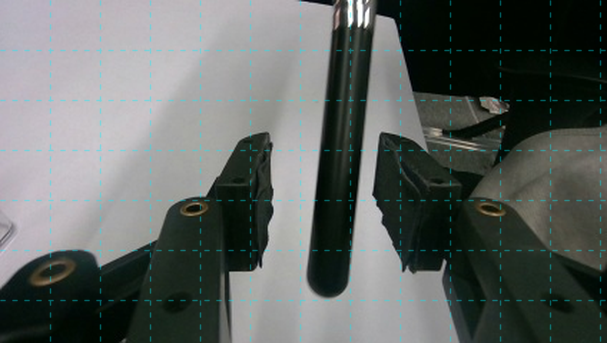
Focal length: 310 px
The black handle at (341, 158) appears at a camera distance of 87 mm.
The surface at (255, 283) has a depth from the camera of 163 mm.
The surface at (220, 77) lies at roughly 298 mm from the camera.
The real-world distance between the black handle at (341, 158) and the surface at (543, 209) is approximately 227 mm.
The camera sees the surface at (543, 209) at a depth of 233 mm.
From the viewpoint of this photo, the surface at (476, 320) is 67 mm away.
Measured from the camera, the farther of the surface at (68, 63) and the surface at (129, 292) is the surface at (68, 63).
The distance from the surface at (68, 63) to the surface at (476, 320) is 361 mm.
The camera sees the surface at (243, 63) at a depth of 323 mm.
